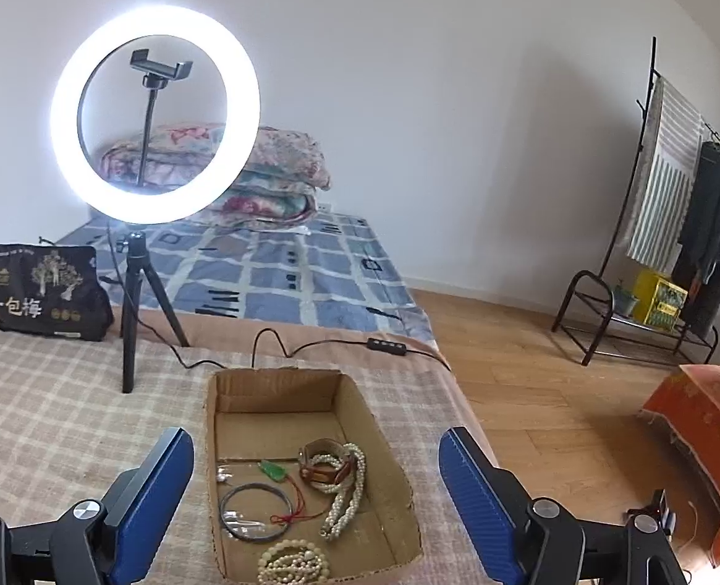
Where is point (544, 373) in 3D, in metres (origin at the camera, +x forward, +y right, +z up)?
(1.394, 0.759, -0.309)

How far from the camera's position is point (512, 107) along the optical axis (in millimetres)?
1547

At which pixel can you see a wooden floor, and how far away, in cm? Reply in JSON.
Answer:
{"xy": [541, 389], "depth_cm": 128.2}

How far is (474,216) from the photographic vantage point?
5.808ft

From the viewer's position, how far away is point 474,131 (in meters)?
1.590

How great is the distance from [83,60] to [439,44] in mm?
1541

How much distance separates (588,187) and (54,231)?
2330mm

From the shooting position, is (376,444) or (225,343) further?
(225,343)

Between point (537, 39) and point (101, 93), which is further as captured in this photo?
point (537, 39)

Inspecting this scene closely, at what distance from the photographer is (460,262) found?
6.113 ft

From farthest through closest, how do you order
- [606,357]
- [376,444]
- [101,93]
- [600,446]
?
[606,357] > [600,446] > [101,93] > [376,444]

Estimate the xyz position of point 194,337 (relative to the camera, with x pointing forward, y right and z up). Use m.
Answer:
(0.547, -0.254, -0.068)

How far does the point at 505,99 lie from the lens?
5.022 feet

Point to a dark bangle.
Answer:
[256, 513]

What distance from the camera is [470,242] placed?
5.984ft

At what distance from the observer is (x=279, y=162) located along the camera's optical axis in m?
1.051

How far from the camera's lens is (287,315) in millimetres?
710

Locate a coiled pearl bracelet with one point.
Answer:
(293, 566)

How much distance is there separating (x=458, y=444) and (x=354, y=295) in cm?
77.5

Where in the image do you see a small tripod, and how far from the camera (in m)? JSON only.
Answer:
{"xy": [133, 321], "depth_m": 0.420}

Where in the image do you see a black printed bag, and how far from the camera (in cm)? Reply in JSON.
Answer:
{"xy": [46, 294], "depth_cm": 43.0}

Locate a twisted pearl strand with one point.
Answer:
(346, 495)
